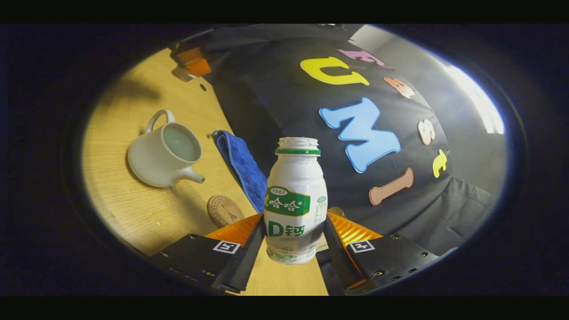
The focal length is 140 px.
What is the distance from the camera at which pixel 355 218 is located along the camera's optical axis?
0.542m

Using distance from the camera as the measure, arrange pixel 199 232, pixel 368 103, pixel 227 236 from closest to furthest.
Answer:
1. pixel 227 236
2. pixel 199 232
3. pixel 368 103

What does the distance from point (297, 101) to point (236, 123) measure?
0.900 feet

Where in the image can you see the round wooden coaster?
(224,210)

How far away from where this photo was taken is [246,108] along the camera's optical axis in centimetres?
48.8

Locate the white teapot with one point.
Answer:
[164,155]

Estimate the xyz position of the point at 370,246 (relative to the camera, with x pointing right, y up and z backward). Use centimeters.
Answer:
(5.9, -5.9, -6.0)

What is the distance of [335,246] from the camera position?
3.34 inches

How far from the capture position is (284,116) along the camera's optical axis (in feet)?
1.620

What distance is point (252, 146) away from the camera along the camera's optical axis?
1.660 ft

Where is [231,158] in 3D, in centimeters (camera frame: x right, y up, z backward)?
(-13.0, 3.5, -30.8)

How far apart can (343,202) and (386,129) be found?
45.4 centimetres

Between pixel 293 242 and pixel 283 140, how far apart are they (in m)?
0.105

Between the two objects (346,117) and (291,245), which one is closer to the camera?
(291,245)

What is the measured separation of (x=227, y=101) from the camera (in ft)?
1.584

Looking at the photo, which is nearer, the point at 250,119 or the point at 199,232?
the point at 199,232

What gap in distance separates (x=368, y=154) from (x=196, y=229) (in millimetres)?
640

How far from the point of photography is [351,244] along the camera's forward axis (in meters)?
0.070

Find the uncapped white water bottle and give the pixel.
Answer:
(295, 200)

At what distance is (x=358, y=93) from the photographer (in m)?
0.440
